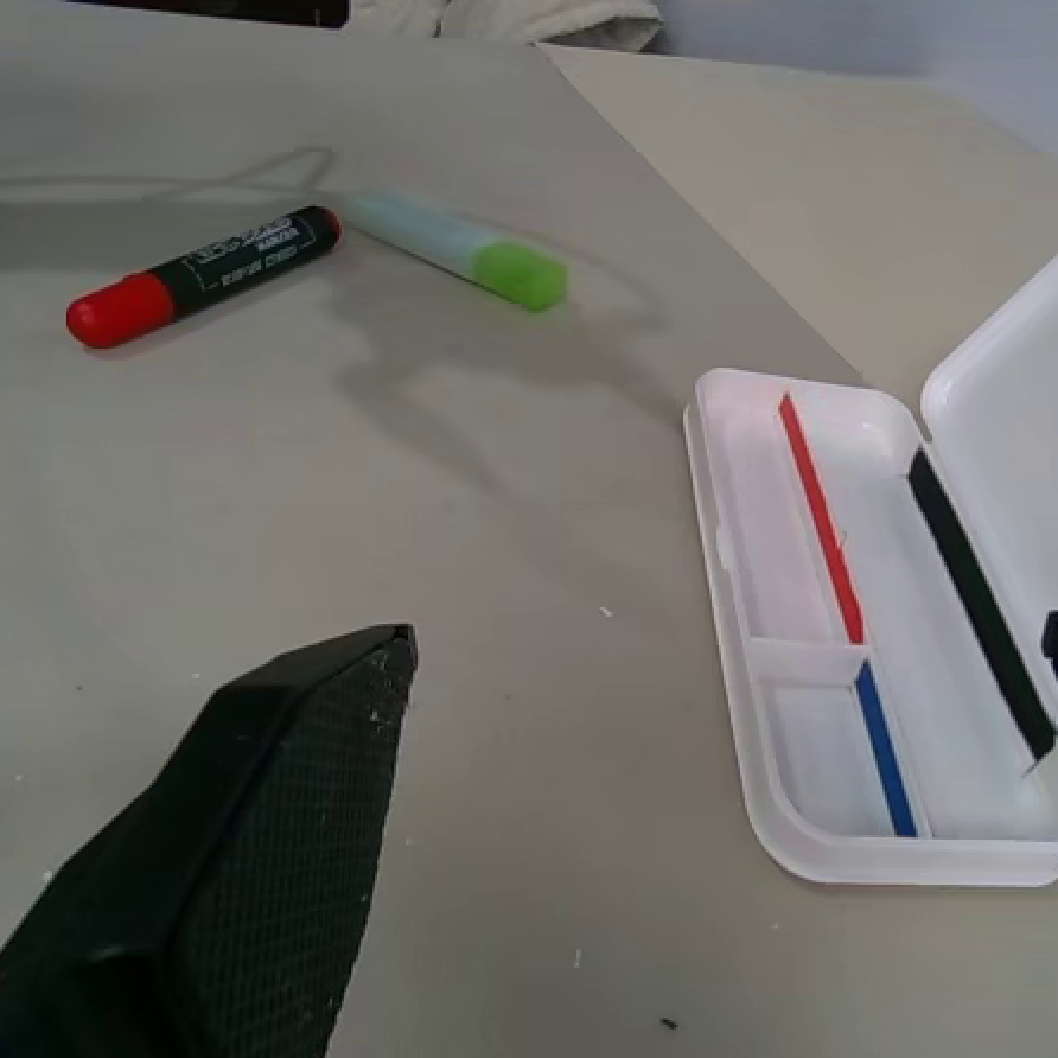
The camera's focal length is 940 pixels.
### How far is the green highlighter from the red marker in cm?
About 9.7 cm

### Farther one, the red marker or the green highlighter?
The green highlighter

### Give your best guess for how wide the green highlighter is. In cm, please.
About 2.4 cm

